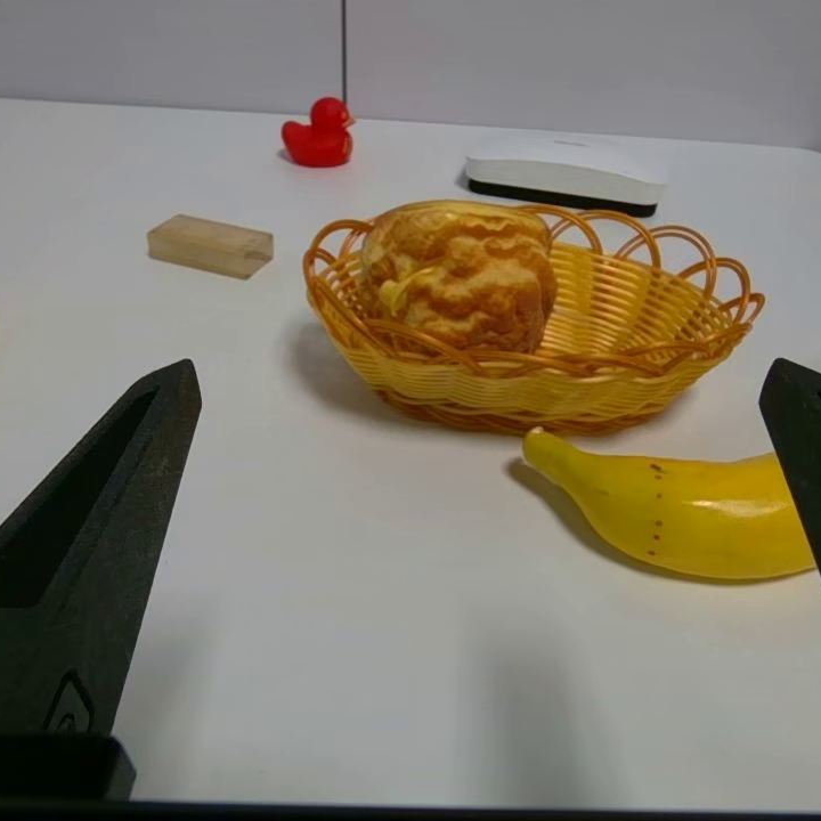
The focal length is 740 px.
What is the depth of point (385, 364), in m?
0.27
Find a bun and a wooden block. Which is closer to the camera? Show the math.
Bun: at (456, 254), depth ≈ 25.4 cm
Wooden block: at (212, 246), depth ≈ 39.6 cm
Compare the depths: 25.4 < 39.6
Answer: bun
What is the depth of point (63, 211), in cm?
45.8
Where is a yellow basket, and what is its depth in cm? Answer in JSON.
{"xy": [603, 383], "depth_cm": 26.6}
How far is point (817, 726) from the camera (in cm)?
20.3
